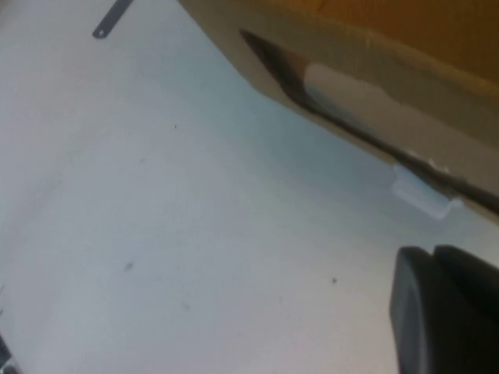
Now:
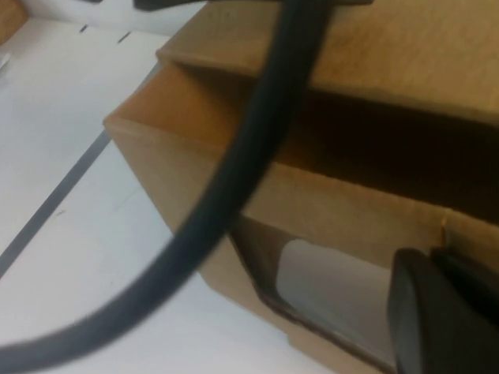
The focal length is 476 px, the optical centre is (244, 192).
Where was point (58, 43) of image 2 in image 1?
out of view
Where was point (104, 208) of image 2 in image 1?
out of view
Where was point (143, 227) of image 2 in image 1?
out of view
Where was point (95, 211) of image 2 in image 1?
out of view
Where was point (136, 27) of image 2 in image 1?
out of view
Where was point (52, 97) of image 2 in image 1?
out of view
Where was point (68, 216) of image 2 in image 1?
out of view
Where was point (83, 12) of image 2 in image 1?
out of view
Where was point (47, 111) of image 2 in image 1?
out of view
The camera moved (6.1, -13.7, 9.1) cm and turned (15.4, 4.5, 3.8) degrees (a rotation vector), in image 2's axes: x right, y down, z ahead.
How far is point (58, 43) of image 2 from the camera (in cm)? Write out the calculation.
Same point in image 1: out of view, so can't triangulate
Estimated depth ≈ 109.3 cm
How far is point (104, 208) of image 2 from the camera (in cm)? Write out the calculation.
Same point in image 1: out of view, so can't triangulate
Estimated depth ≈ 63.4 cm
